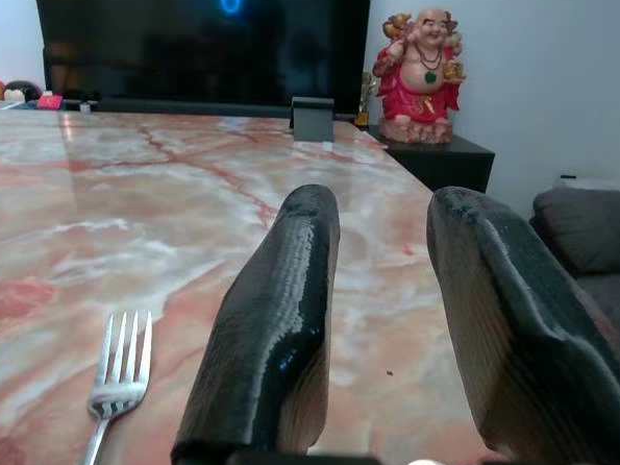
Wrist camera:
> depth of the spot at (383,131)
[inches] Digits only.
63.7
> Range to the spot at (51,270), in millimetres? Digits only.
284
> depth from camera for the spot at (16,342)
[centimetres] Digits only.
21.8
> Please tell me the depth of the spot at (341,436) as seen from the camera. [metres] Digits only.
0.171
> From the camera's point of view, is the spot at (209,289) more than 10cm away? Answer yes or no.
Yes
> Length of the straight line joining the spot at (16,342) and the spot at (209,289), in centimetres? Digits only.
10.4
